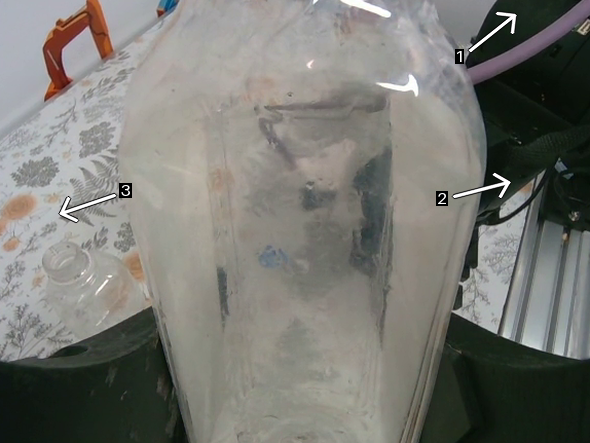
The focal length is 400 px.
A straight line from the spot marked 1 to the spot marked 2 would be 0.090 m long.
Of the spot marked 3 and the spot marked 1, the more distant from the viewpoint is the spot marked 3.
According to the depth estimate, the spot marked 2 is 0.239 m from the camera.
